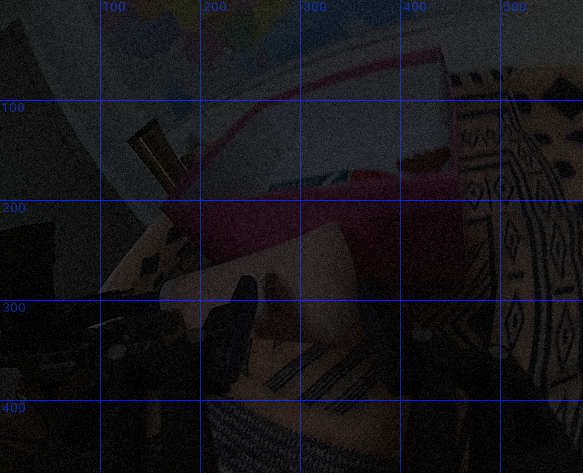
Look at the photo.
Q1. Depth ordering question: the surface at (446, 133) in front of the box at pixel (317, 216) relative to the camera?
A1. No

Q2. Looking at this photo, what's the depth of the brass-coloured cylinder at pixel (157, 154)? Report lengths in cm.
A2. That's 52.4 cm.

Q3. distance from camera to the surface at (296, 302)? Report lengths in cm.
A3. I'd say 12.4 cm.

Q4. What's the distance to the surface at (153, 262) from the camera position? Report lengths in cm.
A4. The camera is 44.4 cm from the surface at (153, 262).

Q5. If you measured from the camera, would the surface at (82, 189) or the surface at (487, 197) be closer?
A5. Should be the surface at (487, 197).

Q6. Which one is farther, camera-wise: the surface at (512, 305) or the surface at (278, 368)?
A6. The surface at (278, 368), I'd say.

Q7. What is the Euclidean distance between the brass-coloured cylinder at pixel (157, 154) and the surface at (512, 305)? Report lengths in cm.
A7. approx 62.8 cm

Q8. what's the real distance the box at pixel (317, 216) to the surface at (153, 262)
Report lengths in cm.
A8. Somewhere around 38.6 cm.

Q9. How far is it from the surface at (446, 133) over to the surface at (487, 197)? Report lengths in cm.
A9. Looks like 12.2 cm.

